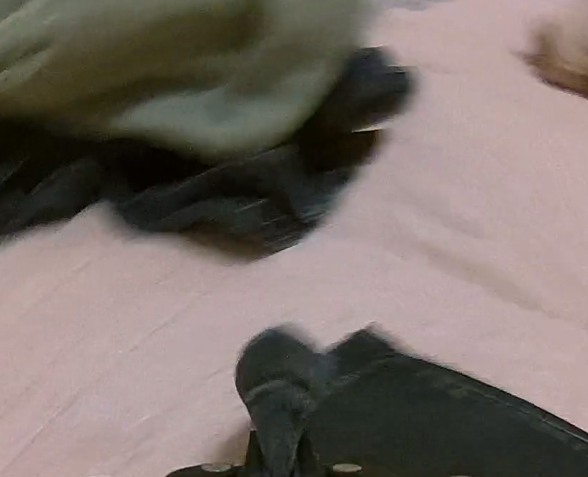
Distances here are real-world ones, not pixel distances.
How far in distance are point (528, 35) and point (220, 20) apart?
546mm

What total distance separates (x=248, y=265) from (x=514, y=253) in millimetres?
172

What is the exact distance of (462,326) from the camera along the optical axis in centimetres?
27.5

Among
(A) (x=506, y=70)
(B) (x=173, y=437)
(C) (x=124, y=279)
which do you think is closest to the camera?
(B) (x=173, y=437)

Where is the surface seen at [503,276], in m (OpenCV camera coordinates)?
(0.130, 0.020, 0.306)

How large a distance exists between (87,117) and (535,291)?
0.31m

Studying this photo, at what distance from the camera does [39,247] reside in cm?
32.6

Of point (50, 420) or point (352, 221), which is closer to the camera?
point (50, 420)

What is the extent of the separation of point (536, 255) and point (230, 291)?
0.20 metres

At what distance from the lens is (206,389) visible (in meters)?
0.24

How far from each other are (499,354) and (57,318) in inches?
9.79

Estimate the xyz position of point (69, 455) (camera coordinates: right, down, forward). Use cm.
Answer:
(-10.5, 9.8, 21.0)

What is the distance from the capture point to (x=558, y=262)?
12.46 inches

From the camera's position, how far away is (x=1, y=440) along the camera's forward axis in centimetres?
21.4

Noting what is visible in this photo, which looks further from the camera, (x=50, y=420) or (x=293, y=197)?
(x=293, y=197)

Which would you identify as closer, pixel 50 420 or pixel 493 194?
pixel 50 420

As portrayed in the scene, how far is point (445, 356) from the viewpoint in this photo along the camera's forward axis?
0.26 meters

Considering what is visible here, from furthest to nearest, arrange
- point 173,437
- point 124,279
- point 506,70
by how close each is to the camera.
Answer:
point 506,70, point 124,279, point 173,437

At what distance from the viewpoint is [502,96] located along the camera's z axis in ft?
1.67

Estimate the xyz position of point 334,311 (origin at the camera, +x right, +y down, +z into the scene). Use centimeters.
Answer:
(2.2, 3.9, 28.4)

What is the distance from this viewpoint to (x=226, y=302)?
0.29m

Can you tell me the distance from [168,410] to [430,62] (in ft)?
1.59

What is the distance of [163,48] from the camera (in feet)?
1.02
